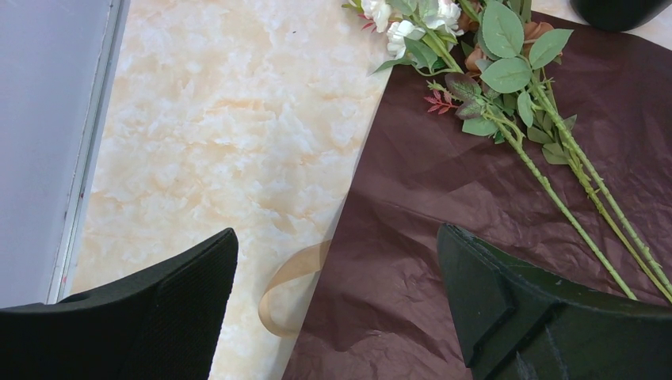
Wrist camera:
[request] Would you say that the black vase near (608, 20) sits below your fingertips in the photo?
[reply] No.
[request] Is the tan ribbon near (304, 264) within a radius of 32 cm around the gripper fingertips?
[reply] Yes.
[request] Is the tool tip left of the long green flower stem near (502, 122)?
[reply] Yes.
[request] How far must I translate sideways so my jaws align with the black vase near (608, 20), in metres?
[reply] Right by 0.284 m.
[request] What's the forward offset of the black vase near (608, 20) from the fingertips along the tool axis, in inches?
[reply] Around 11.5 in.
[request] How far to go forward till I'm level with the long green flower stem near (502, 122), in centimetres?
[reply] Around 18.8 cm.
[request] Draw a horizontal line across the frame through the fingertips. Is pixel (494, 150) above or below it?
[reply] Above.
